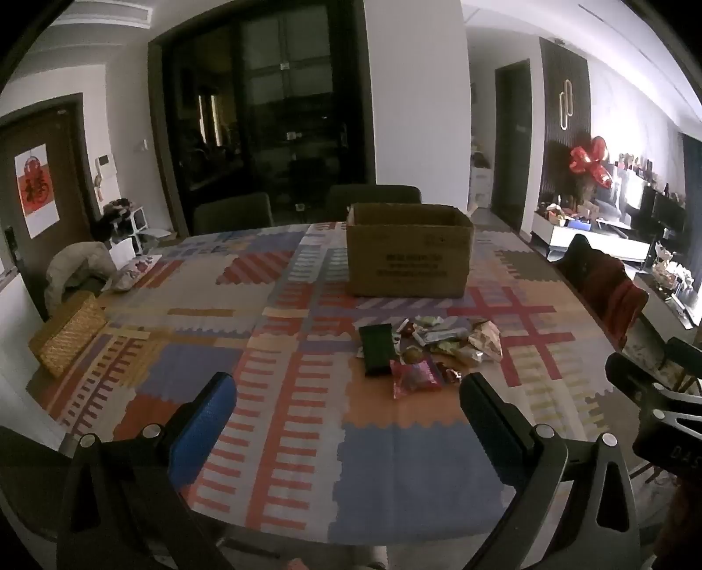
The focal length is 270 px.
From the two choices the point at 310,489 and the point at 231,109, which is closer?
the point at 310,489

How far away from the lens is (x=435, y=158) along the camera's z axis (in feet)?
4.639

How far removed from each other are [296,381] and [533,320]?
0.452m

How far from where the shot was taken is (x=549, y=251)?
2.014 meters

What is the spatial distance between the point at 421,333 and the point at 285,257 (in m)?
0.456

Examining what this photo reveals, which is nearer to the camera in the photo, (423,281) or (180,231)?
(423,281)

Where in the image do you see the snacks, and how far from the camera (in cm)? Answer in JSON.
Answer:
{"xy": [414, 355], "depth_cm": 39.2}

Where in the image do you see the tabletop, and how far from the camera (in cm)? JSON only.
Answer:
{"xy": [439, 482], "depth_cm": 23.9}

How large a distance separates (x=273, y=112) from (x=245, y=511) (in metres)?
1.886

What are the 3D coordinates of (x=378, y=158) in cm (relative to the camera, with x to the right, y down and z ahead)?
(18.2, -83.1, 144.8)

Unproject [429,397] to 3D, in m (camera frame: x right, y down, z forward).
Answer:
(0.111, 0.135, 0.339)

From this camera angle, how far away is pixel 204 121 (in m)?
1.460

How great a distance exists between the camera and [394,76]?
113.2 cm

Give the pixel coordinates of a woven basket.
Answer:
(66, 338)

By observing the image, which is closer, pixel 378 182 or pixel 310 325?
pixel 310 325

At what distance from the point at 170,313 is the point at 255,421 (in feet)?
1.273

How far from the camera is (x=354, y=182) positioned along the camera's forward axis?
161.4 centimetres

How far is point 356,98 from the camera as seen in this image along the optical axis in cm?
128.8

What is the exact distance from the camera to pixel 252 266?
0.690 meters

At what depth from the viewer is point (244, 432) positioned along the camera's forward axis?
0.307m

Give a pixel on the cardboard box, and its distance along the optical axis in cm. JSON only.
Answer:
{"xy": [408, 252], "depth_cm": 46.8}
